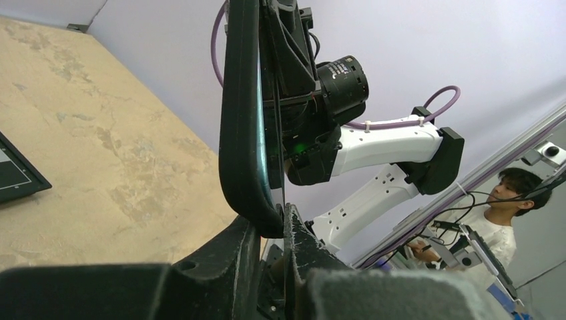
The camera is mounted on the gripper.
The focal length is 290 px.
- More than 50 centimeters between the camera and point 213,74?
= Yes
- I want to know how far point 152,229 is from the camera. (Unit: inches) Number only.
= 18
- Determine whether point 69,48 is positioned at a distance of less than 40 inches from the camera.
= Yes
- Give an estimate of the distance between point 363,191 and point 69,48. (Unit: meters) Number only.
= 0.72
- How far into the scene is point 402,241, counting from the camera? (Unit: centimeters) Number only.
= 82
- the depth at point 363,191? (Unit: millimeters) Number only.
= 513
